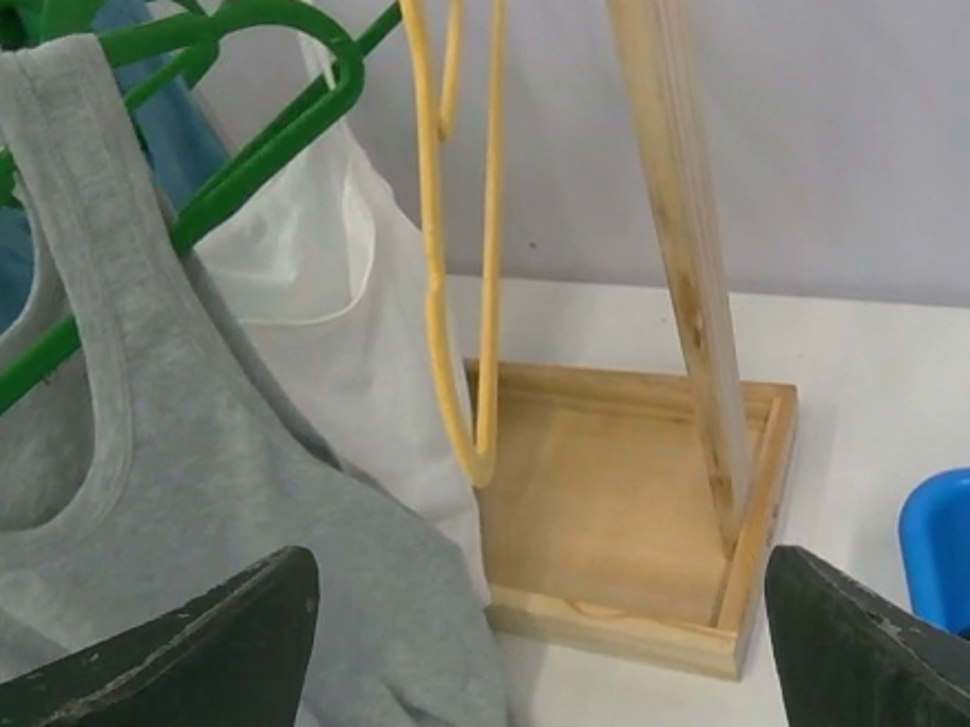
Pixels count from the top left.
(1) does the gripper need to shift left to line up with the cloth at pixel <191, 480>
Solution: Yes.
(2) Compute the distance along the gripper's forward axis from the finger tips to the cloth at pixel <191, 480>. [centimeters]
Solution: Around 16.6 centimeters.
